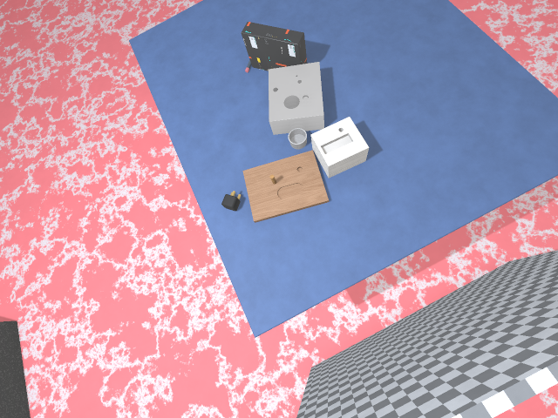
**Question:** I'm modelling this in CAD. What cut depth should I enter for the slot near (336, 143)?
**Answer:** 0.4 in

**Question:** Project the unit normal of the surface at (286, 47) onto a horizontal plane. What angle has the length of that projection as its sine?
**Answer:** 90°

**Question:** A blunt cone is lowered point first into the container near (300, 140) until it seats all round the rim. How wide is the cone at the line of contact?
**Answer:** 1.8 in

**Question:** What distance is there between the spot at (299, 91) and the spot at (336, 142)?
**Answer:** 7.4 in

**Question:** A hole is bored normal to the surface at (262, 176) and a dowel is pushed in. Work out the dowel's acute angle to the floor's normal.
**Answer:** 0°

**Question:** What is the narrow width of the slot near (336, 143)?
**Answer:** 1.1 in

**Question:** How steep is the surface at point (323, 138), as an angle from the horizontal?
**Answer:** 1°

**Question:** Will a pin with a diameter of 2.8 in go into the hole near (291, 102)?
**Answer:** no

